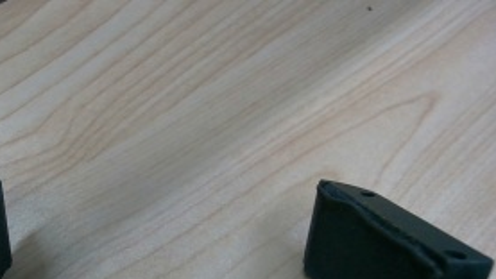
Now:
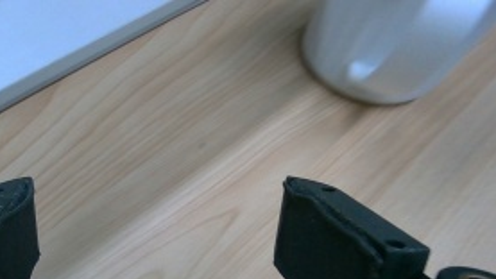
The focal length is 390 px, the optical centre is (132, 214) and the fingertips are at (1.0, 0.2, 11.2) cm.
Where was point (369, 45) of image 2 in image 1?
out of view
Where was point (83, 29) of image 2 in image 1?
out of view
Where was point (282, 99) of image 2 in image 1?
out of view
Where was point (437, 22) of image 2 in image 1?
out of view
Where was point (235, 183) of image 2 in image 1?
[426, 58]
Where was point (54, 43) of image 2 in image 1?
out of view
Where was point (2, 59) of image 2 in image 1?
out of view
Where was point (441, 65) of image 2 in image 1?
out of view
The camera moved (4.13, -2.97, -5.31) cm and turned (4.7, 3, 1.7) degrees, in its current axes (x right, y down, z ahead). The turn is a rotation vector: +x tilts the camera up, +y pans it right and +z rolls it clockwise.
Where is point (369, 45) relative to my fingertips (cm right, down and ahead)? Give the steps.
Same point in image 1: out of view, so can't triangulate
Estimated depth ≈ 20.0 cm
Right of the camera ≈ 12.3 cm
Down from the camera ≈ -8.8 cm
From the fingertips = (right, down, depth) - fingertips = (12.3, -8.8, 20.0) - (1.0, 0.2, 11.2) = (11.3, -9.0, 8.8) cm
Between the fingers? no
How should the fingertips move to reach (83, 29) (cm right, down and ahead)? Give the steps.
Same point in image 1: out of view, so can't triangulate
Estimated depth ≈ 22.6 cm
Right of the camera = (x - centre x) · depth / focal length = (83 - 132) · 22.6 / 390 = -2.8 cm
Down from the camera = (y - centre y) · depth / focal length = (29 - 214) · 22.6 / 390 = -10.7 cm
From the fingertips = (right, down, depth) - fingertips = (-2.8, -10.7, 22.6) - (1.0, 0.2, 11.2) = (-3.8, -10.9, 11.4) cm
Between the fingers? no
